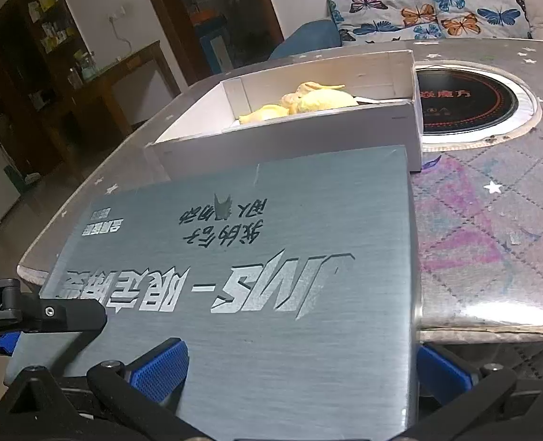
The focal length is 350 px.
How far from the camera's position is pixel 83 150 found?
143.12 inches

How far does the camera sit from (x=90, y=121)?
3.121 metres

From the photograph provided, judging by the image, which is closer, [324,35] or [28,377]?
[28,377]

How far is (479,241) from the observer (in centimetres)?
20.5

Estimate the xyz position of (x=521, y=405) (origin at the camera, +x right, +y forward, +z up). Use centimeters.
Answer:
(6.4, 6.4, -4.6)

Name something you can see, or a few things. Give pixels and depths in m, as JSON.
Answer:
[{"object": "tabletop", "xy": [538, 225], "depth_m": 0.195}, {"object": "open white box", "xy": [301, 134], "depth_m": 0.293}]

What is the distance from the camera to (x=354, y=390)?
0.100 meters

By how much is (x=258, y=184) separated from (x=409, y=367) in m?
0.131

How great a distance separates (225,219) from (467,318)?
0.144m

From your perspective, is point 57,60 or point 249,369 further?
point 57,60

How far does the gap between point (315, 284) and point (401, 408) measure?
0.060 m

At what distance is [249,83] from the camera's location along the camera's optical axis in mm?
468

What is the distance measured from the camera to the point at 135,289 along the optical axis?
0.179 metres

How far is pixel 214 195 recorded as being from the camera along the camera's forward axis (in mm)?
210

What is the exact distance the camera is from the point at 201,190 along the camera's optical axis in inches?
8.62

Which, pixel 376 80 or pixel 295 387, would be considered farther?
pixel 376 80

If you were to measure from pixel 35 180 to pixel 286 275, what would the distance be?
15.734 feet

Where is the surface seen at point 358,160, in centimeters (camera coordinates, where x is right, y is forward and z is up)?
(4.6, 18.3, 3.3)
